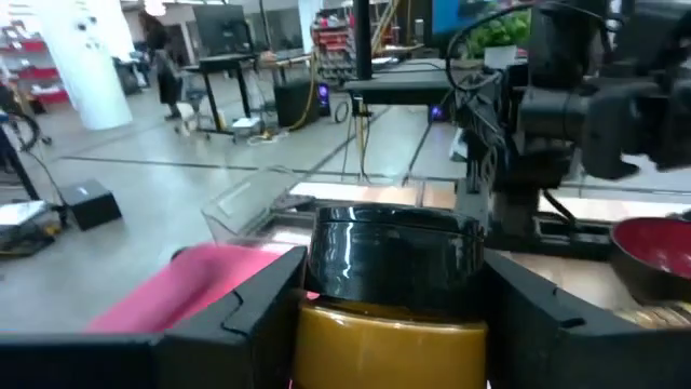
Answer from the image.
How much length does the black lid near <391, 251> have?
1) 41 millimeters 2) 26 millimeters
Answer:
1
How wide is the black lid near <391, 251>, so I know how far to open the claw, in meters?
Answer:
0.022 meters.
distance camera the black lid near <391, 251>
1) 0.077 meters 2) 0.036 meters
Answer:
1
